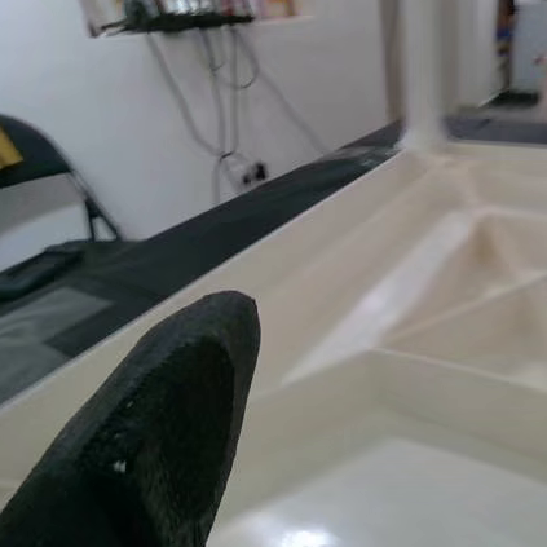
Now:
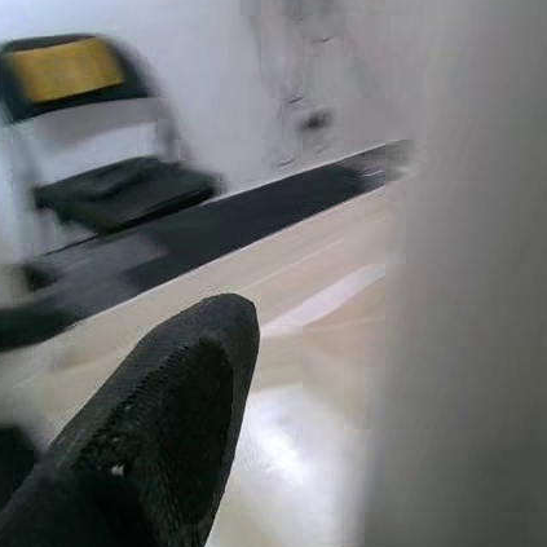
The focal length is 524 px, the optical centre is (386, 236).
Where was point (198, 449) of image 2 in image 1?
on the gripper
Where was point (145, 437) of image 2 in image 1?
on the gripper
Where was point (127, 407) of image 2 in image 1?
on the gripper
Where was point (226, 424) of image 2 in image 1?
on the gripper
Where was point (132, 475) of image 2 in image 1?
on the gripper
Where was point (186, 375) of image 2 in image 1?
on the gripper
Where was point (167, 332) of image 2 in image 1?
on the gripper
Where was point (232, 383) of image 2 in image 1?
on the gripper
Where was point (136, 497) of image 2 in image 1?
on the gripper
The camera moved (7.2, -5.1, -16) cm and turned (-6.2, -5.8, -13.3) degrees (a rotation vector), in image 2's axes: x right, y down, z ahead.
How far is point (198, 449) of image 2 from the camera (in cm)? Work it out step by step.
Same point in image 1: it moves with the camera, so can't triangulate
Depth by eye ~ 7.4 cm
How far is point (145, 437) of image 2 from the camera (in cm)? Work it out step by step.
Same point in image 1: it moves with the camera, so can't triangulate
Depth by eye ~ 6.3 cm
